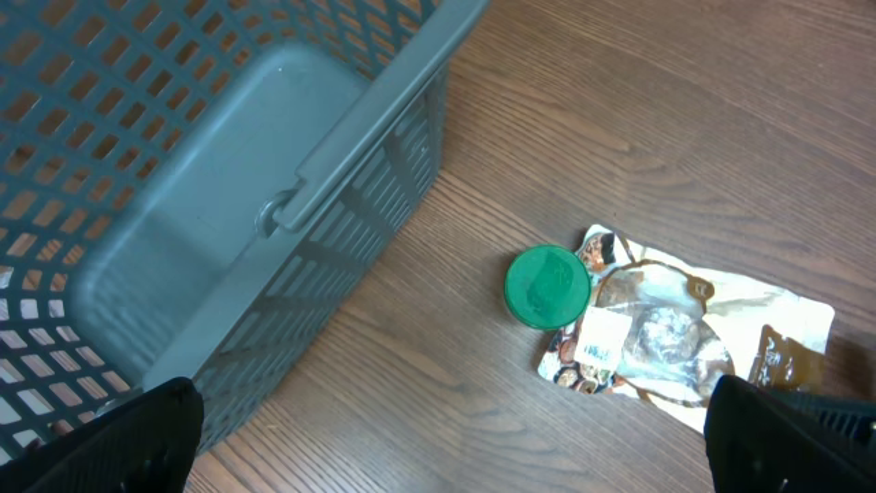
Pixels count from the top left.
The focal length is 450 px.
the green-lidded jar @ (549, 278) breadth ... 2.6 in
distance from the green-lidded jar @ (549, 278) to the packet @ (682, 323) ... 6.3 in
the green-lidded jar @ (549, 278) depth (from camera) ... 13.5 in
